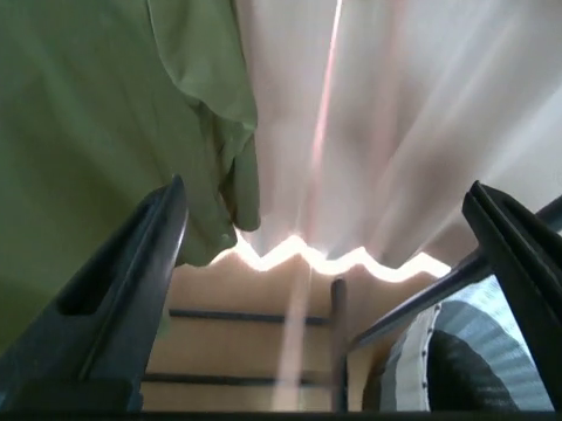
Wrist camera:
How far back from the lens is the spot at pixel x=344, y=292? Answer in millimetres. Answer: Approx. 1055 millimetres
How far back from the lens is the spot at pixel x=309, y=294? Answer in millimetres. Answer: Approx. 1052 millimetres
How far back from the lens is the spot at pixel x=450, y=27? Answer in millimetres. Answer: Approx. 412 millimetres
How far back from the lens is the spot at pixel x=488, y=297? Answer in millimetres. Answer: Approx. 731 millimetres
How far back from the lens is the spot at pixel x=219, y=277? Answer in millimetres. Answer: Approx. 1051 millimetres
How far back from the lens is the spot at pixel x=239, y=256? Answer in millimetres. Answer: Approx. 1074 millimetres
